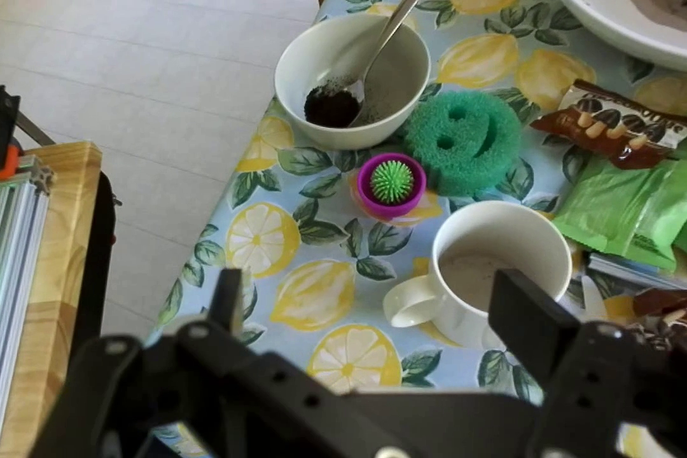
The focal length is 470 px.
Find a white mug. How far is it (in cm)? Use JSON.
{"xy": [446, 306], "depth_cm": 33.5}
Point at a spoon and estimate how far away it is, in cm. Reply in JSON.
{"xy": [385, 37], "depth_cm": 45.1}
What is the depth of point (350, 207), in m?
0.449
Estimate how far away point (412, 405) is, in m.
0.092
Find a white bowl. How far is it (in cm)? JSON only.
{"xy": [286, 83], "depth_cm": 46.5}
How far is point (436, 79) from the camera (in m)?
0.492
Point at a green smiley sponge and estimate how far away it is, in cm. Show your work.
Location: (464, 143)
Opposite edges: (434, 96), (497, 184)
Size in pixels = √((497 − 434)² + (184 − 96)²) = 108 px
True size ≈ 10.1 cm
Distance = focal length × true size ÷ size in pixels = 470 × 10.1 ÷ 108 = 44.0 cm
